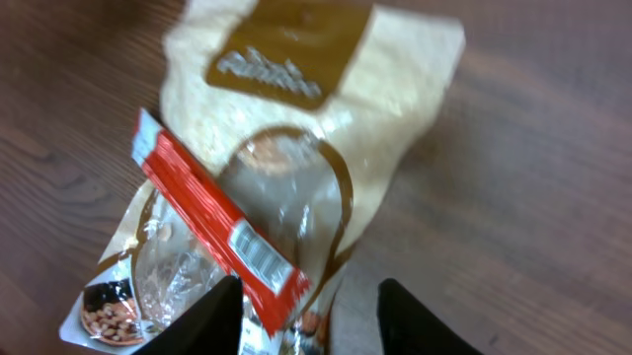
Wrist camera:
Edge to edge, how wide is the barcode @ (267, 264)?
1.3 centimetres wide.

